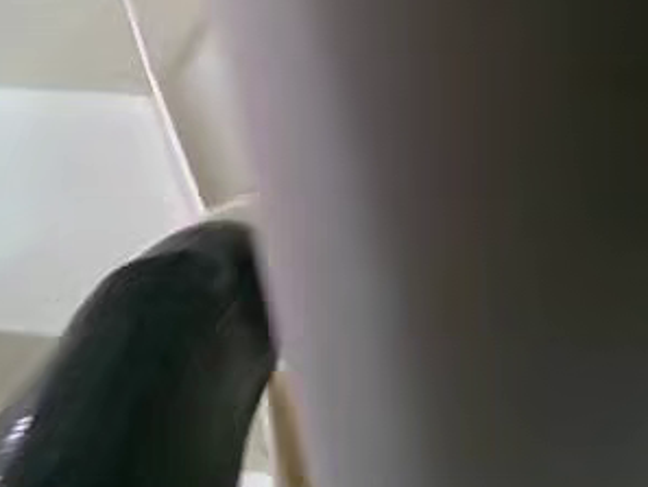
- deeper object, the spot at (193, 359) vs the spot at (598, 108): the spot at (193, 359)
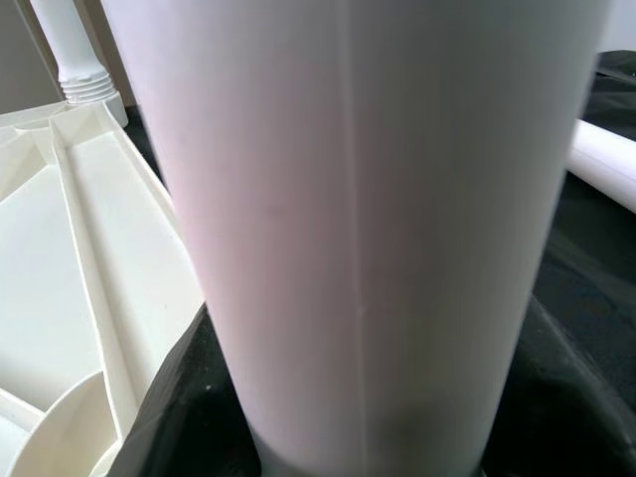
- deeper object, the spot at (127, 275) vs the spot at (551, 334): the spot at (127, 275)
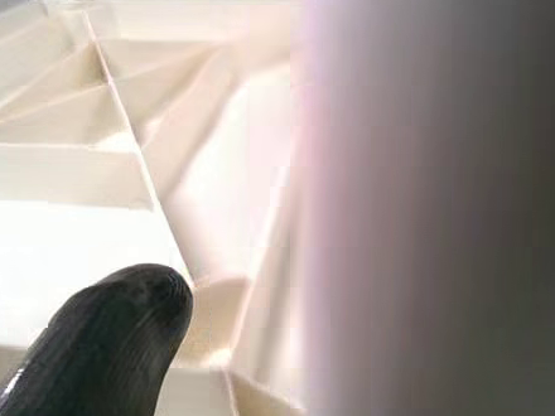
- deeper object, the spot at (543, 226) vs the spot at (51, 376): the spot at (51, 376)
